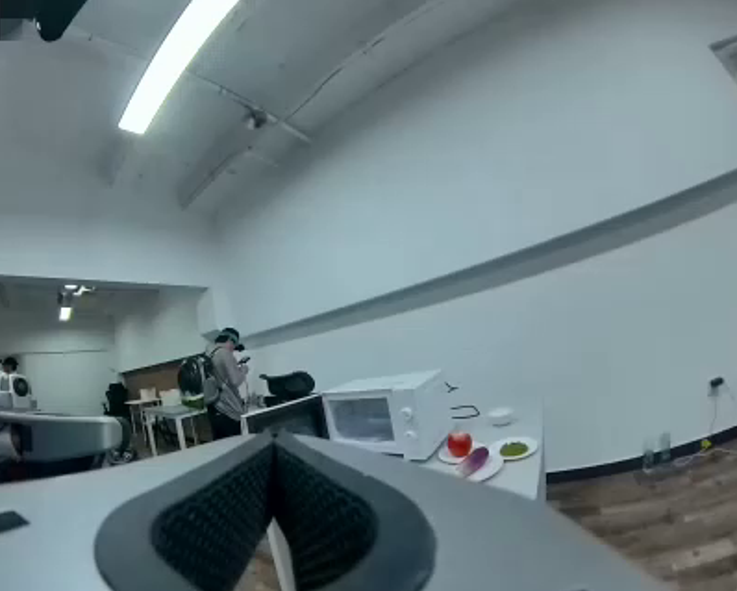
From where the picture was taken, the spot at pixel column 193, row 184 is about 2.61 m away.
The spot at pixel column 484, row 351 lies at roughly 1.88 m from the camera.
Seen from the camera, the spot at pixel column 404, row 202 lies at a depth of 2.02 m.
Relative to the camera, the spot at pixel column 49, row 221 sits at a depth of 1.44 m.
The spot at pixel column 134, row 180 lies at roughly 2.23 m from the camera.
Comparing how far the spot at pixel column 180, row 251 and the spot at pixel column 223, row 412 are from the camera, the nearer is the spot at pixel column 223, row 412.
